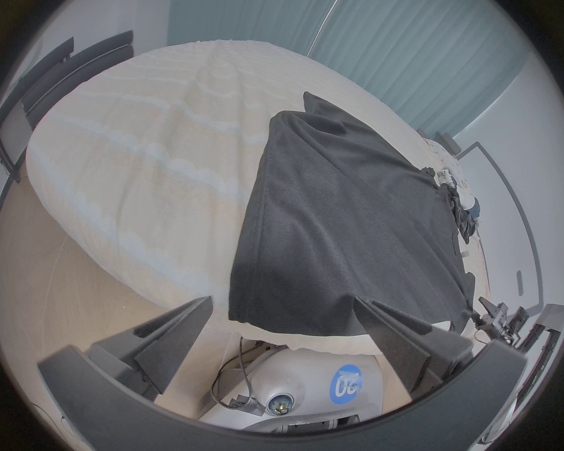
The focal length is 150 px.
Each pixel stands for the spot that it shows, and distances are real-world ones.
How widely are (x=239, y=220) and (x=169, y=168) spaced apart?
0.079 meters

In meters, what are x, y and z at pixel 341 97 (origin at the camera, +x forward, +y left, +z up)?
(0.380, -0.194, 0.413)

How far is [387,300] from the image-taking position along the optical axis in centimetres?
12.8

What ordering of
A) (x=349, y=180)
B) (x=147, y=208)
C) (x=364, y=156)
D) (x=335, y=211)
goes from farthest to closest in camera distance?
(x=364, y=156)
(x=349, y=180)
(x=335, y=211)
(x=147, y=208)

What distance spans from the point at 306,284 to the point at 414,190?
31.9 cm

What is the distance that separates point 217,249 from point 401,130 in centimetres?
93.3

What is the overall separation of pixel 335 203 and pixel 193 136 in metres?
0.164

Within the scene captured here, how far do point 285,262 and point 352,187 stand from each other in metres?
0.127

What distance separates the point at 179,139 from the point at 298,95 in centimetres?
26.8

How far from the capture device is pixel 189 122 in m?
0.136

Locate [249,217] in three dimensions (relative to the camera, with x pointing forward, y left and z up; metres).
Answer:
(0.116, 0.024, 0.006)

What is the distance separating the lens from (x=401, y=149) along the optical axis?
378mm

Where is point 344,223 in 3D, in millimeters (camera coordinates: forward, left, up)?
(148, -64, 2)

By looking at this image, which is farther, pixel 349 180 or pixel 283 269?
pixel 349 180

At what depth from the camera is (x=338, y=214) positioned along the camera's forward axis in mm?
150

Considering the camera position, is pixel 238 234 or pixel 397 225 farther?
pixel 397 225

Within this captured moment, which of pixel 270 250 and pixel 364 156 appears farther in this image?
pixel 364 156

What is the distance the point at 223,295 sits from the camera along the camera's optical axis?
0.323 feet

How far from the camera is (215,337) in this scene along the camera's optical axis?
1.301 feet

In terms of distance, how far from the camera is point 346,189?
16.8 centimetres

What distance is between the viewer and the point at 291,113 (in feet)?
0.631

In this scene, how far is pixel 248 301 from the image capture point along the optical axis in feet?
0.332

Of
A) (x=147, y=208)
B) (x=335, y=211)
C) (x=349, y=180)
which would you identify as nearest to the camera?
(x=147, y=208)
